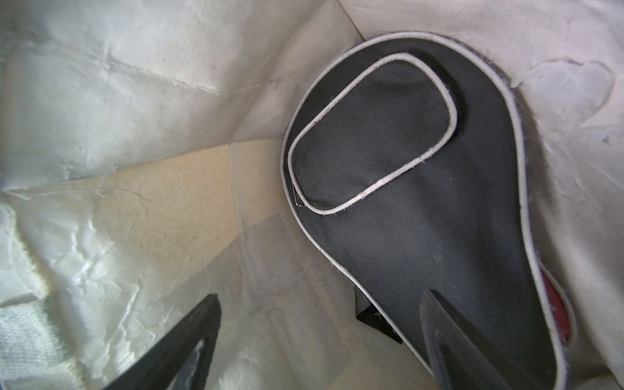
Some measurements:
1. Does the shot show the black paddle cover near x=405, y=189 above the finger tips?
yes
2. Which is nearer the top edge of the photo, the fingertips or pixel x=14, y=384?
the fingertips
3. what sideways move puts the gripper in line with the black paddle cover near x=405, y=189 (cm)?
right by 7.5 centimetres
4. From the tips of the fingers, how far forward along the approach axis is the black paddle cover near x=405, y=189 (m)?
about 0.096 metres
